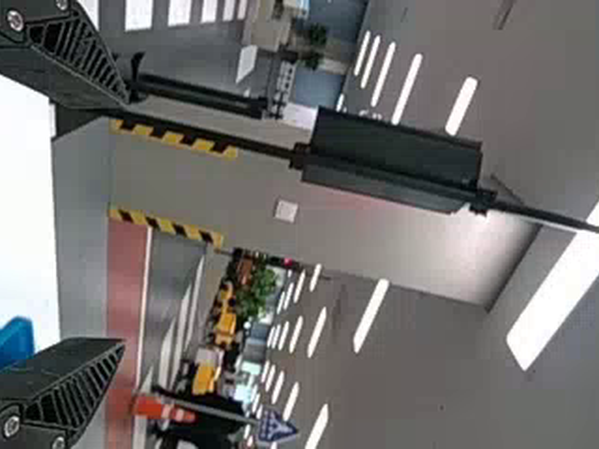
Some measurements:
**Question:** Tell me the distance between the camera and the spot at pixel (493, 21). [m] Reply in plain English.
**Answer:** The camera is 4.01 m from the spot at pixel (493, 21).

**Question:** What's the distance to the spot at pixel (478, 309) from the camera position? [m] Reply in plain English.
**Answer:** I'd say 2.96 m.

**Question:** What's the z-distance of the spot at pixel (592, 317) from the camera? [m] Reply in plain English.
**Answer:** I'd estimate 2.01 m.

**Question:** How far from the camera would you say the spot at pixel (420, 403) is? [m] Reply in plain English.
**Answer:** 3.38 m or so.

